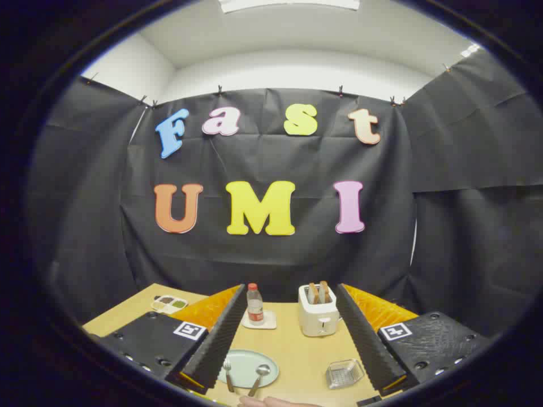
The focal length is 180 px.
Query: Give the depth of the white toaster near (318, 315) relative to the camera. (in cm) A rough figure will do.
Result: About 44 cm.
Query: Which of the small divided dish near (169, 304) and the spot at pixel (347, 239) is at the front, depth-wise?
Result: The small divided dish near (169, 304).
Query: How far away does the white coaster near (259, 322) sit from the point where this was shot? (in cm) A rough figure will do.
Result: About 55 cm.
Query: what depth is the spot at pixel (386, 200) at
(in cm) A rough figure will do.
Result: About 86 cm.
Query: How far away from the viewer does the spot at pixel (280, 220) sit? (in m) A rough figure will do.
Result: About 0.91 m.
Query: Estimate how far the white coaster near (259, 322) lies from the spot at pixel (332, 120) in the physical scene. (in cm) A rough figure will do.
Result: About 123 cm.
